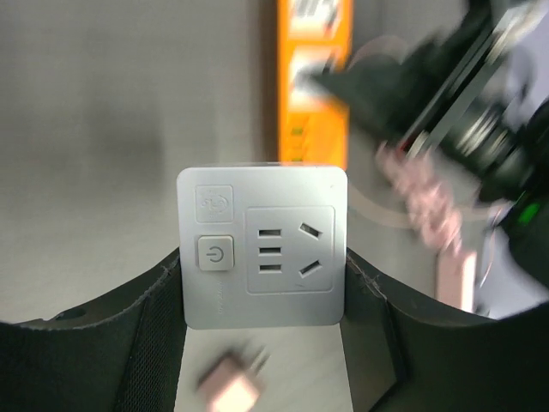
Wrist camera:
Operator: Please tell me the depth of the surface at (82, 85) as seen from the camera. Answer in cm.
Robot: 19.0cm
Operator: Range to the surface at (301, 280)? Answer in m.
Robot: 0.118m
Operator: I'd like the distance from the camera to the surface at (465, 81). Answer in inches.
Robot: 8.8in
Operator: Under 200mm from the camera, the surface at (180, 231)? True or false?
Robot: true
